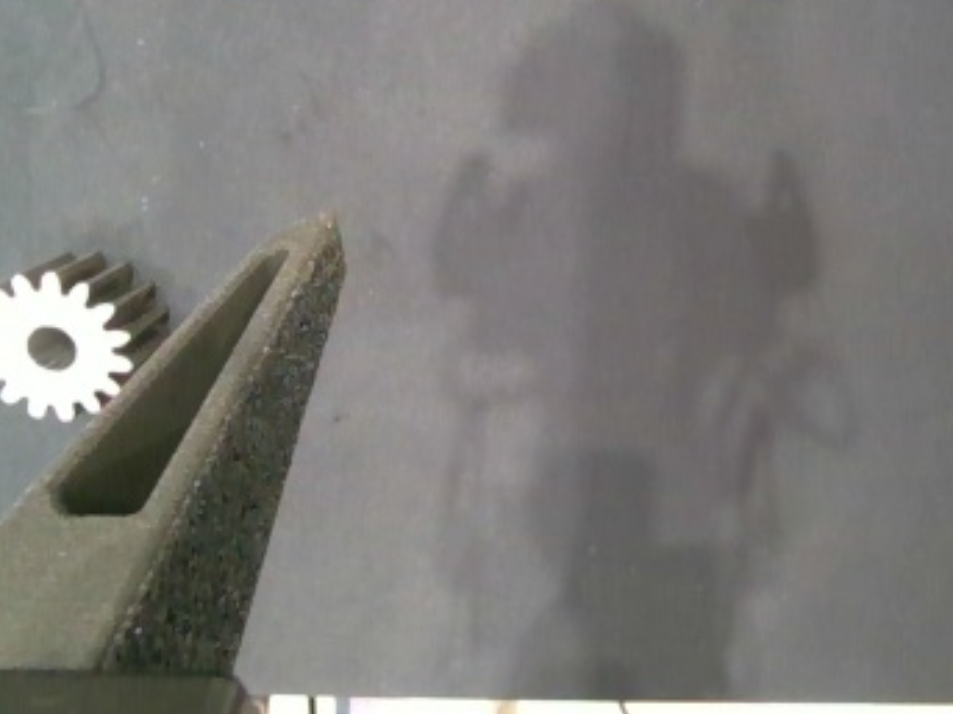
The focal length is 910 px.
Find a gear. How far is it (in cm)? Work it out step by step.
Position in the image: (70, 326)
Endpoints: (3, 397), (119, 265)
Size in pixels = √((119 − 3)² + (397 − 265)²) = 176 px
Real size ≈ 5.5 cm
Depth = focal length × real size / size in pixels = 910 × 5.5 / 176 = 28.4 cm
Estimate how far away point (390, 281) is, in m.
0.32
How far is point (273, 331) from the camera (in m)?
0.10
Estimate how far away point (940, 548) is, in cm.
35.4
